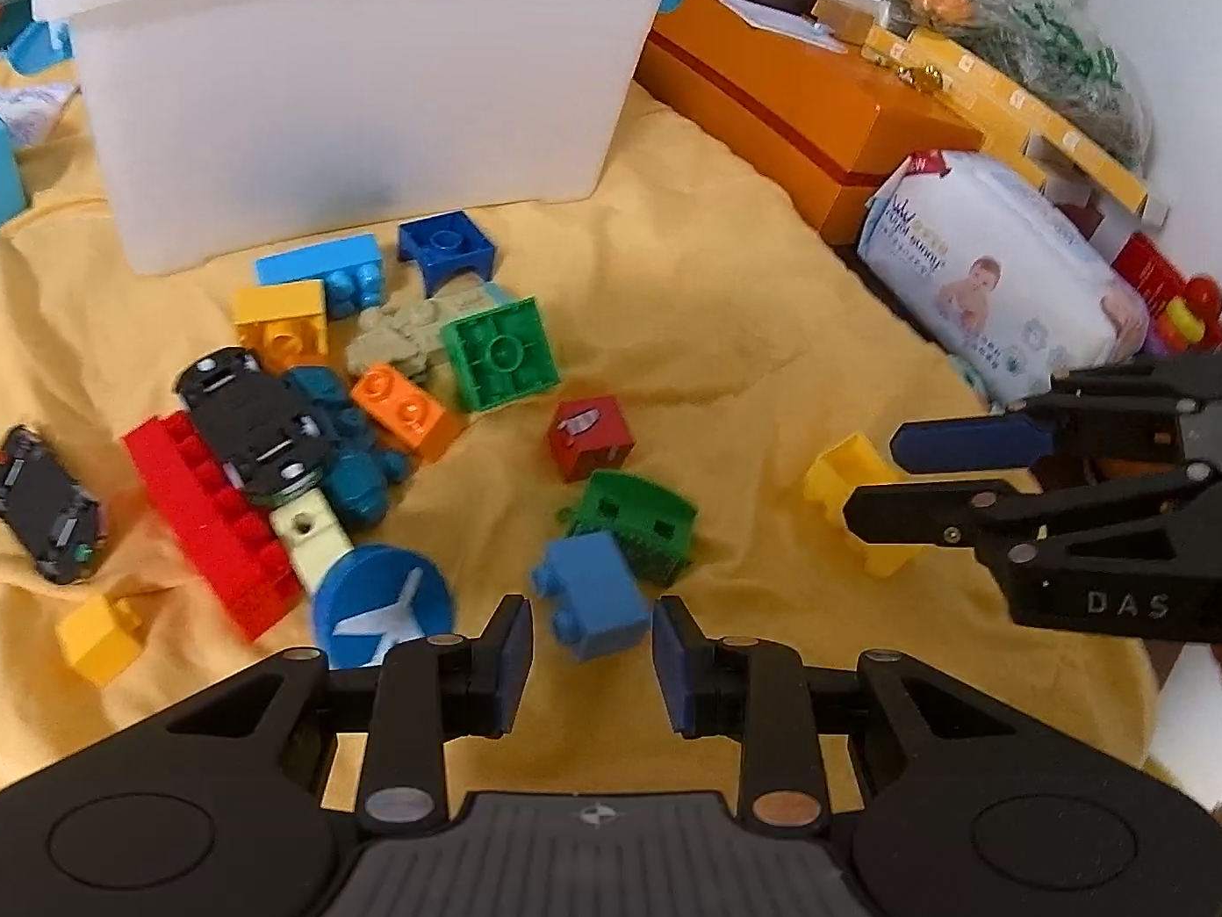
Loading items starting from the right side of the image, is the blue airplane disc located at x=381, y=612 loaded before or after the wipes pack located at x=1004, y=270?
after
In pixel coordinates, is x of the wipes pack located at x=1004, y=270 minus x of the green brick located at x=635, y=515 positive or negative?
positive
Printing this photo line by line beginning at the top, would the wipes pack located at x=1004, y=270 start printing later than the blue airplane disc located at x=381, y=612?
no
Which appears later when sweeping across the photo from right to left, the blue airplane disc located at x=381, y=612 or the light blue brick located at x=593, y=604?
the blue airplane disc
Going from the top of the image toward the bottom, which do you get to later: the green brick located at x=635, y=515 or the wipes pack located at x=1004, y=270?
the green brick
Would the white bin located at x=363, y=76 get closer to the centre if the camera's view shifted left?
yes
